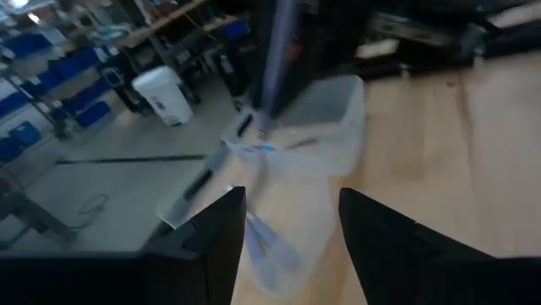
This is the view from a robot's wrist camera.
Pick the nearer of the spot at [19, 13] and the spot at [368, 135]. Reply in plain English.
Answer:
The spot at [368, 135] is closest.
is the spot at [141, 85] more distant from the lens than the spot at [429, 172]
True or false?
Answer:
true
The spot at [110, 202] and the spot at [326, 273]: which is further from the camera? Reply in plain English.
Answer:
The spot at [110, 202].
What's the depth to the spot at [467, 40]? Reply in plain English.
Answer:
The spot at [467, 40] sits about 46.0 cm away.
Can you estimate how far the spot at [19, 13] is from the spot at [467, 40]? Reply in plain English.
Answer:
Looks like 541.0 cm.
